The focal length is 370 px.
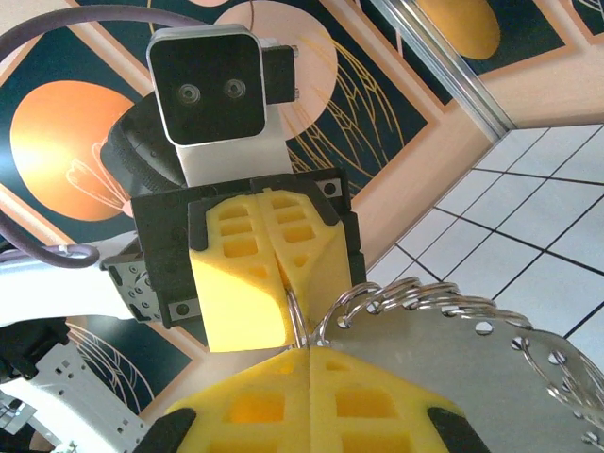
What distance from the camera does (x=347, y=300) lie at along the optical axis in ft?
0.355

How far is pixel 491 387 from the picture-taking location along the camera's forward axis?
0.375ft

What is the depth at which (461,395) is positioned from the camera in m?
0.114

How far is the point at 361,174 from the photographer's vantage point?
2.454 ft

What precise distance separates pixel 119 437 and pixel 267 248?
470mm

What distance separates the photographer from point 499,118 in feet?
2.349

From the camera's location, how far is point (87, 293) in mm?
299

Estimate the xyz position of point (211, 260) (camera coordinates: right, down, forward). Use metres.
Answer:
(-0.027, 0.009, 0.111)

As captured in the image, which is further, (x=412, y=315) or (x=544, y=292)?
(x=544, y=292)

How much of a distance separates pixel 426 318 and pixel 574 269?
347 millimetres

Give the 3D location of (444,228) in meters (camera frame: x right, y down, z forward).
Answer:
(0.238, -0.003, 0.619)

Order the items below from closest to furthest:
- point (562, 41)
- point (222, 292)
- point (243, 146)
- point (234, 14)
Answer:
point (222, 292) < point (243, 146) < point (562, 41) < point (234, 14)

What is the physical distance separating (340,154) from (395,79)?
0.577 feet

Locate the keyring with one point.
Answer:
(298, 311)

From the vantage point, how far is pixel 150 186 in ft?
0.770

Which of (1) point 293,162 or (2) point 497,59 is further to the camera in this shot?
(1) point 293,162

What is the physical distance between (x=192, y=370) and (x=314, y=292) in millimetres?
807

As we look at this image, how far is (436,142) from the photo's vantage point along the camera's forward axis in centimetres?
74.4

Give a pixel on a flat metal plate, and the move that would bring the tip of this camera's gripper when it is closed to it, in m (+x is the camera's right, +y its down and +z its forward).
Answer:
(472, 377), offset (0.051, 0.011, 0.021)
